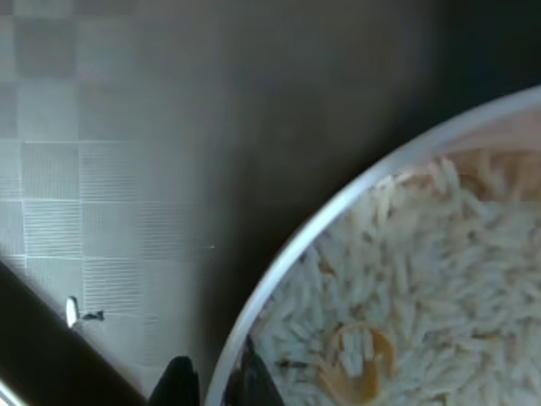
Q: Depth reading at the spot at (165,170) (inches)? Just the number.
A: 4.3
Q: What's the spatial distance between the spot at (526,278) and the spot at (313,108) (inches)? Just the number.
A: 2.0
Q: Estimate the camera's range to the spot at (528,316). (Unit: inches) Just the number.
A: 4.2
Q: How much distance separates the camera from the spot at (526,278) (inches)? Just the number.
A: 4.2
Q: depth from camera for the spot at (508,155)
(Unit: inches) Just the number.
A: 4.0
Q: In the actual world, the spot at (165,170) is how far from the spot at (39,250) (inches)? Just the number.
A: 1.3
